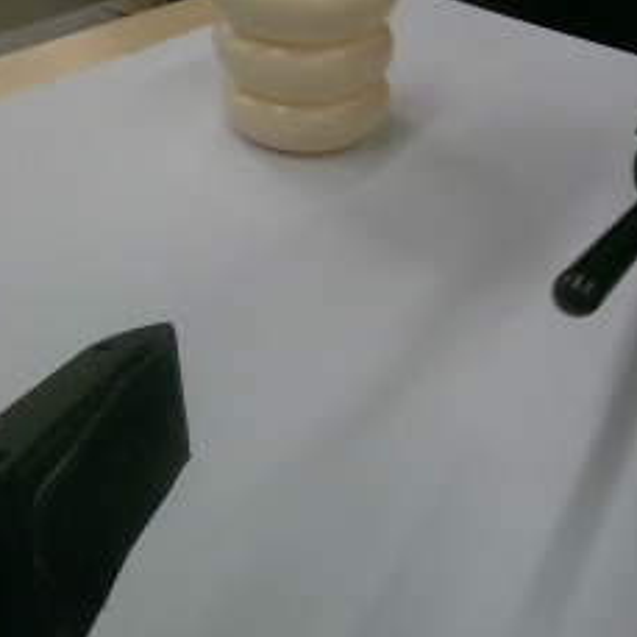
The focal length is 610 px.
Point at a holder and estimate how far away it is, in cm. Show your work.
Pixel: (301, 59)
Edge pixels: (221, 63), (388, 63)
Size in pixels = 388 − 221 = 167 px
Real size ≈ 9.3 cm
Depth = focal length × real size / size in pixels = 610 × 9.3 / 167 = 34.0 cm
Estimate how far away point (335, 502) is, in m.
0.21
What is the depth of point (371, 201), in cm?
33.4
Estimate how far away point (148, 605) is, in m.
0.18
